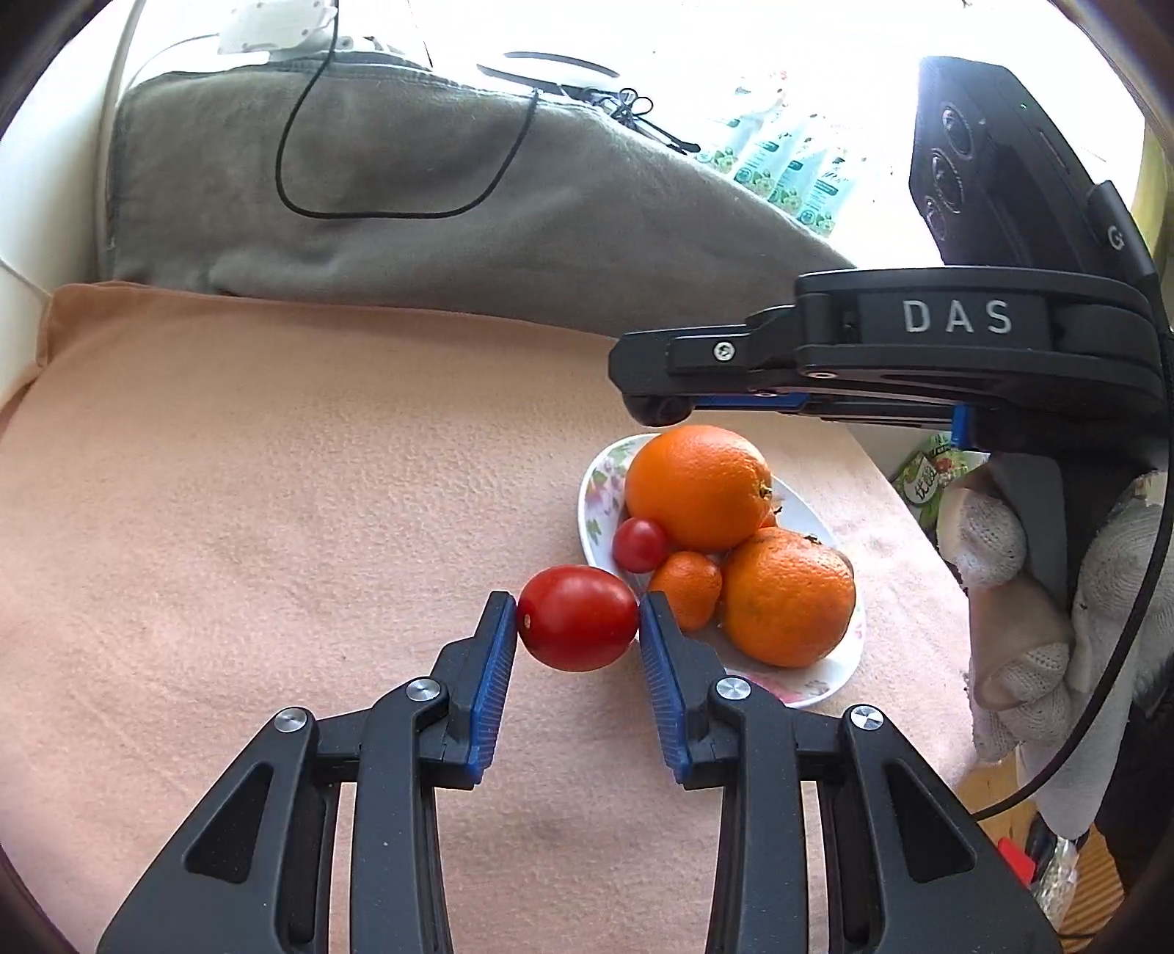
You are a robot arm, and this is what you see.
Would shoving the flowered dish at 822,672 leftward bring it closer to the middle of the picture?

yes

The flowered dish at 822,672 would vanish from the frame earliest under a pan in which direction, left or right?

left

